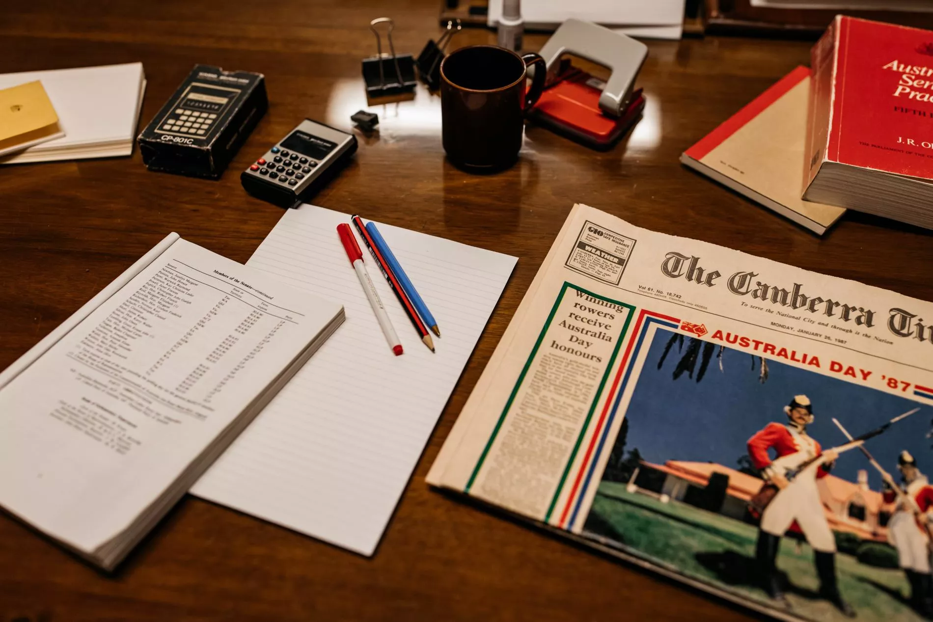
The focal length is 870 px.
The distance from the camera to the dark brown ceramic mug is 69.9 cm.
The distance from the camera to the black calculator located at (298, 163) is 74.5 cm.
The distance from the camera to the red pencil located at (394, 283) is 66.7 cm.
The distance from the camera to the blue pencil located at (403, 278) is 66.7 cm.
